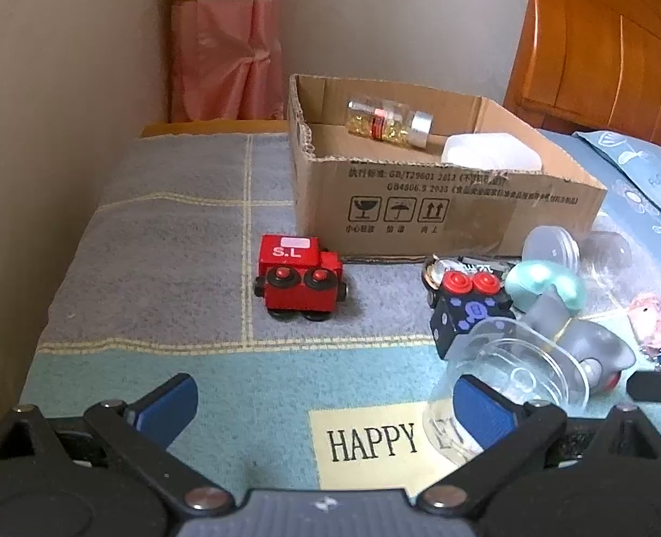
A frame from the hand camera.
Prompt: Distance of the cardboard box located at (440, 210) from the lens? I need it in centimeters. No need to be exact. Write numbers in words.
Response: twenty-seven centimetres

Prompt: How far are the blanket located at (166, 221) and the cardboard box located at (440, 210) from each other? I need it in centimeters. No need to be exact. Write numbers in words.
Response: twenty centimetres

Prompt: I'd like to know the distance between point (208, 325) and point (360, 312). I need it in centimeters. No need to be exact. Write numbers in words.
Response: nine centimetres

